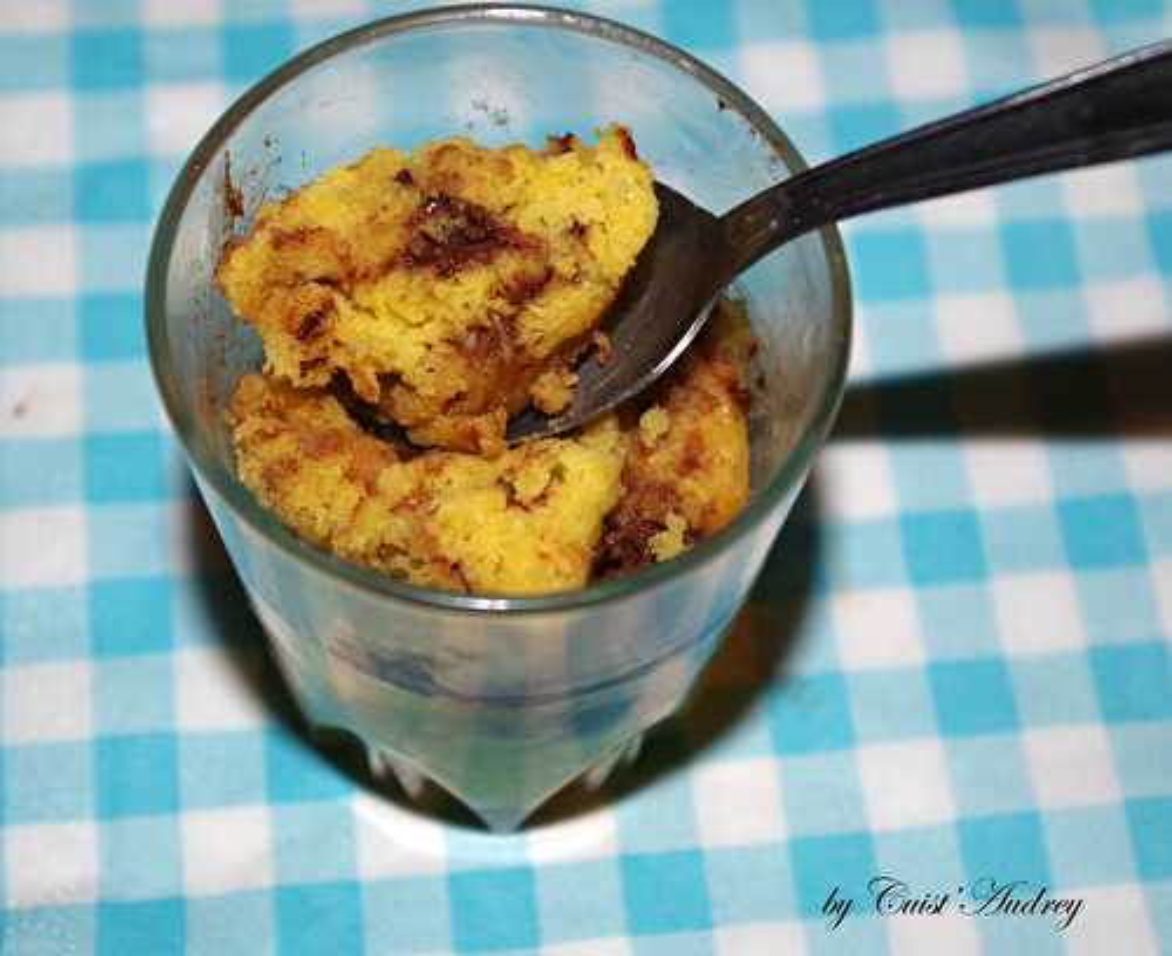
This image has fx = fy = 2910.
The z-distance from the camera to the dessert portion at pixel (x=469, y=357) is 13.6in.
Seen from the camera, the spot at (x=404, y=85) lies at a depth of 14.7in.
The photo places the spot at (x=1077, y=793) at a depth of 15.3in.
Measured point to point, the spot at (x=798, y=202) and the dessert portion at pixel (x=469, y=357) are 1.7in apart.
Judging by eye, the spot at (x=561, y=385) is 13.9in from the camera.
